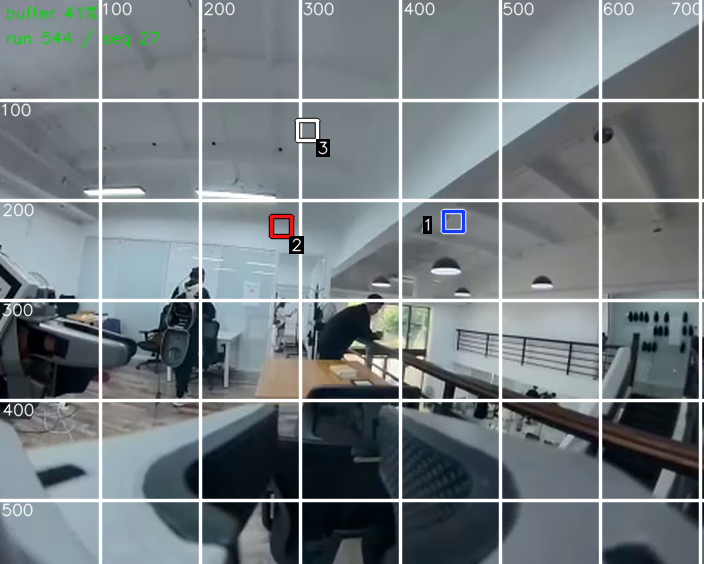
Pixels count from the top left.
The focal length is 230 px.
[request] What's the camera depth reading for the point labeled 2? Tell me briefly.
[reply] Roughly 4.28 m.
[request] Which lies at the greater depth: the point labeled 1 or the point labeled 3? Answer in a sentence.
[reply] The point labeled 1 sits farther back.
